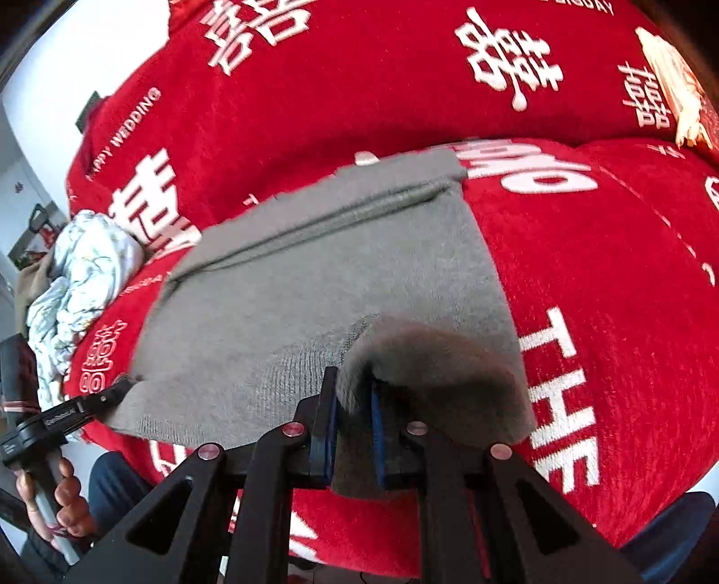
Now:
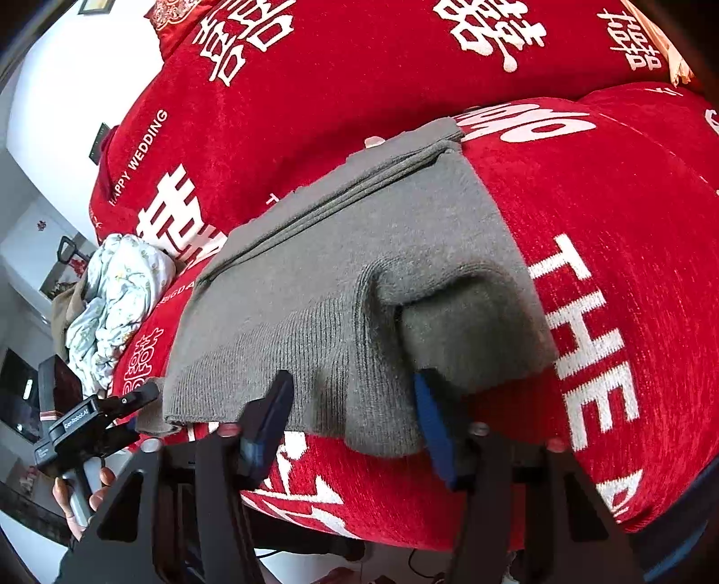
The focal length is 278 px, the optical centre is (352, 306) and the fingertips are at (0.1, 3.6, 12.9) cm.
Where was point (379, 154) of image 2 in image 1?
[374, 178]
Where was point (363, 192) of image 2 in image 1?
[354, 219]
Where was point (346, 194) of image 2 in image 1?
[337, 219]
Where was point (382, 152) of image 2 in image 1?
[378, 177]
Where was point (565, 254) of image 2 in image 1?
[555, 329]
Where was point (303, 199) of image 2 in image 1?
[288, 211]
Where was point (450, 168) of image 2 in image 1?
[450, 211]
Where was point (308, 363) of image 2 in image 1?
[289, 413]
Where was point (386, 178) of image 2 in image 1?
[381, 208]
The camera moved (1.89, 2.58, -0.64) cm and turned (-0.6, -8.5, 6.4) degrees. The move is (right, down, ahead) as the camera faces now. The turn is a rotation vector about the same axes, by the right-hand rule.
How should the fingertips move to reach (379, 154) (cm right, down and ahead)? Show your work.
In image 1: (374, 178)
Lens distortion: too large to triangulate
Depth ≈ 28.3 cm
Right of the camera ≈ 3.1 cm
Down from the camera ≈ -17.5 cm
Offset = (right, down, depth) − fingertips = (3.1, -17.5, 28.3) − (0.1, 3.6, 12.9) = (3.0, -21.1, 15.4) cm
Between the fingers? no
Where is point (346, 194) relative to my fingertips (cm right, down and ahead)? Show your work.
In image 1: (337, 219)
Lens distortion: too large to triangulate
Depth ≈ 26.1 cm
Right of the camera ≈ -0.7 cm
Down from the camera ≈ -11.1 cm
Offset = (right, down, depth) − fingertips = (-0.7, -11.1, 26.1) − (0.1, 3.6, 12.9) = (-0.8, -14.7, 13.2) cm
Between the fingers? no
